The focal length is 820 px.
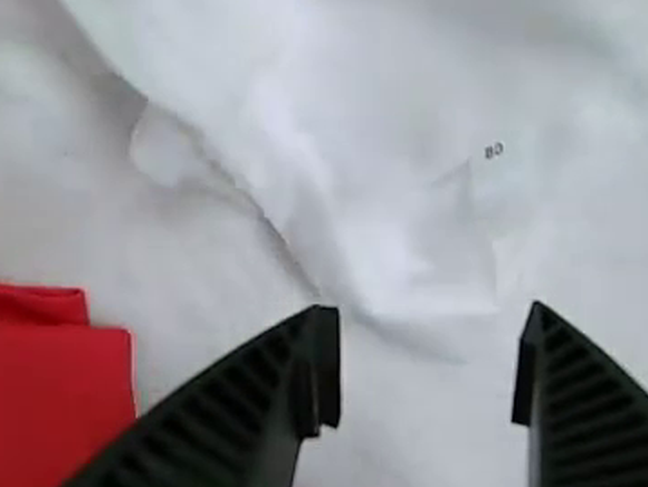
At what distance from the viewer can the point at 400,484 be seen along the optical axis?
23.8 centimetres

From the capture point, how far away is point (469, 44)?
182mm

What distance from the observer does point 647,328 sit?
0.694 feet

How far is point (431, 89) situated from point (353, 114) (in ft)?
0.063

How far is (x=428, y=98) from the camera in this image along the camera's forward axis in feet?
0.616

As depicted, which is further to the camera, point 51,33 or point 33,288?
point 33,288

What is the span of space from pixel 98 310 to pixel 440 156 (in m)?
0.098

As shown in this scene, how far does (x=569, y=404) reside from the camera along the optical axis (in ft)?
0.336

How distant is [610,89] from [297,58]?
73 mm

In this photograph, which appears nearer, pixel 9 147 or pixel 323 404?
pixel 323 404

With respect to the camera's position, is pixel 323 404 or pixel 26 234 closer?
pixel 323 404

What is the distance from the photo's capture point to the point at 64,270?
0.214m

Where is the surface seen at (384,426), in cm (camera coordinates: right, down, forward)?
(1.7, 5.1, 23.0)

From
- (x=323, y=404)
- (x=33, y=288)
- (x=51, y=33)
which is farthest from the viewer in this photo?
(x=33, y=288)

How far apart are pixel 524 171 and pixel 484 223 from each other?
0.65 inches

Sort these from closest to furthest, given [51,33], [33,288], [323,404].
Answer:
1. [323,404]
2. [51,33]
3. [33,288]

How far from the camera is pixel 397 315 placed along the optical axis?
0.214 meters

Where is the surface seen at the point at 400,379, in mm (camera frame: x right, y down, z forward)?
(21, 37, 223)

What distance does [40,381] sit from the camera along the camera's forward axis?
201mm

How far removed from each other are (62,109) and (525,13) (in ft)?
0.356

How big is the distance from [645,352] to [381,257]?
7.6cm

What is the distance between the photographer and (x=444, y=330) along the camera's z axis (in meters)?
0.216

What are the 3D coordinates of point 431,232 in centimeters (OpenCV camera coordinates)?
(2.7, -0.3, 20.3)
